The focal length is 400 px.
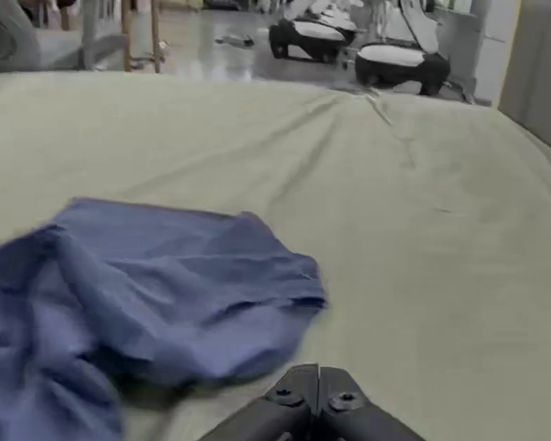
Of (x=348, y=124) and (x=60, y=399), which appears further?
(x=348, y=124)

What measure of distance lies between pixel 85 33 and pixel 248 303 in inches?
50.83

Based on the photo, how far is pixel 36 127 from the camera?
628mm

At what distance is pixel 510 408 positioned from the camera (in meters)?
0.246

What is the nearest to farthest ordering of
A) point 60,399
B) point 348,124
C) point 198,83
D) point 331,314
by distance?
point 60,399 → point 331,314 → point 348,124 → point 198,83

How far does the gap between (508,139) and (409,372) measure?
68.3 centimetres

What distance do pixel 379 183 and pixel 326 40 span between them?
3.285 meters

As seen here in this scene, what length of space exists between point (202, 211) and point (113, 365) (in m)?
0.219

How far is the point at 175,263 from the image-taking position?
1.142 ft

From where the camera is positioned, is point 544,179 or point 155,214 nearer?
point 155,214

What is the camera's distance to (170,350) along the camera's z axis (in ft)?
0.819

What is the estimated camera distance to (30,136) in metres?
0.595

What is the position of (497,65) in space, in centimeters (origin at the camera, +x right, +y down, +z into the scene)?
(169.4, -119.2, 259.6)

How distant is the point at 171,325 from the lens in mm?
289

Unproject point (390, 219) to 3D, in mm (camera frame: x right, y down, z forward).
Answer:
(137, -1, 461)

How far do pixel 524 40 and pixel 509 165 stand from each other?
0.456 meters

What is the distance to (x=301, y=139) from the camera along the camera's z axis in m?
0.650

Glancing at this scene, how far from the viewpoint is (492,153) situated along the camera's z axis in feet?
2.209

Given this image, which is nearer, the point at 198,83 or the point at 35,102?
the point at 35,102

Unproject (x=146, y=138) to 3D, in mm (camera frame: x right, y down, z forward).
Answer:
(-209, -128, 612)

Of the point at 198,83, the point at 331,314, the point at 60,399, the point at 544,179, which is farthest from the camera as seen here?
the point at 198,83

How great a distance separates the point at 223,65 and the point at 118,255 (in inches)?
130.62

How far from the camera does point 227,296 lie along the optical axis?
323 millimetres
